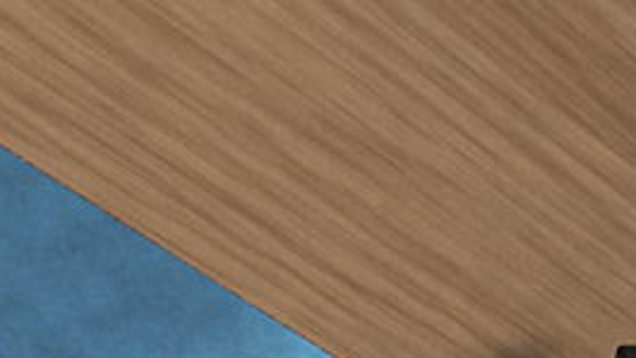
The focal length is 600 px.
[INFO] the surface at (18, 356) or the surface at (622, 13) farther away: surface at (18, 356)
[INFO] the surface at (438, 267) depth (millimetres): 96
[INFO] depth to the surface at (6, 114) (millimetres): 92
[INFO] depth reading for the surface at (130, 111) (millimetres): 89
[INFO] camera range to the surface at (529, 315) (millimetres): 98
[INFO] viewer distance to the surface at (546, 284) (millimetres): 95
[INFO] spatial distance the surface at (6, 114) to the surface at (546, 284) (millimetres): 86
